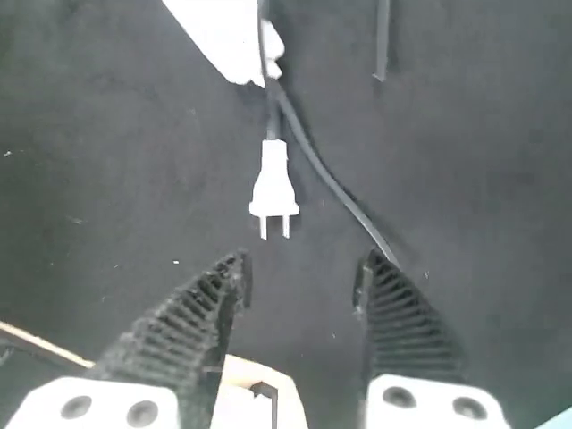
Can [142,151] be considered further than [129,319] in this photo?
No

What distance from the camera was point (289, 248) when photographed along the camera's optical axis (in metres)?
0.233

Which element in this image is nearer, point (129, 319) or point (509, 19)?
point (509, 19)

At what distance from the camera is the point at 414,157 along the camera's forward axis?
0.216 metres

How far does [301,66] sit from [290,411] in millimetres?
216

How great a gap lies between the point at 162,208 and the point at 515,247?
201 mm

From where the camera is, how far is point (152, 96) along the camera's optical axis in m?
0.204

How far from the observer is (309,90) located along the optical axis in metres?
0.204

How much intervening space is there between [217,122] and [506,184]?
0.158m

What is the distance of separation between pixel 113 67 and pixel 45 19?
3.7 cm

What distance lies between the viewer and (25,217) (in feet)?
0.737

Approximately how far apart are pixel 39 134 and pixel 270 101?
0.392 ft

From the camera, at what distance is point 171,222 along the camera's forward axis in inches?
8.93

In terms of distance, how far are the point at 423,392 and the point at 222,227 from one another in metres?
0.166

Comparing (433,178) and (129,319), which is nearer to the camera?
(433,178)

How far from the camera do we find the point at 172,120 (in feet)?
0.683

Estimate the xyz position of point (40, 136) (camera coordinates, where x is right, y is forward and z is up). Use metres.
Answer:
(-0.123, 0.210, 0.037)

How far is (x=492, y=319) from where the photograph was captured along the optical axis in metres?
0.250

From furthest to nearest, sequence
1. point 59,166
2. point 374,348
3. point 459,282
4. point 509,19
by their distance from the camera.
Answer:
point 459,282 → point 59,166 → point 509,19 → point 374,348

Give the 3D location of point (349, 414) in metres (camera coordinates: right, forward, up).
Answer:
(0.046, 0.274, -0.138)

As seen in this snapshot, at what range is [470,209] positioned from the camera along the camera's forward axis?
0.742ft

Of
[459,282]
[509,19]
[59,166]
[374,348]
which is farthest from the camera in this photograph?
[459,282]

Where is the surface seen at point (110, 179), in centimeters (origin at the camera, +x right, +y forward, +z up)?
(-9.1, 21.8, 1.6)
